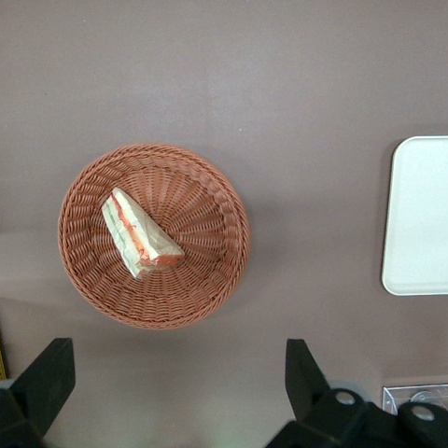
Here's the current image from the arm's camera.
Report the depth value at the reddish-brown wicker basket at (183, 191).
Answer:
0.572 meters
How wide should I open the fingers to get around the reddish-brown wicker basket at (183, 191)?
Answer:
0.288 meters
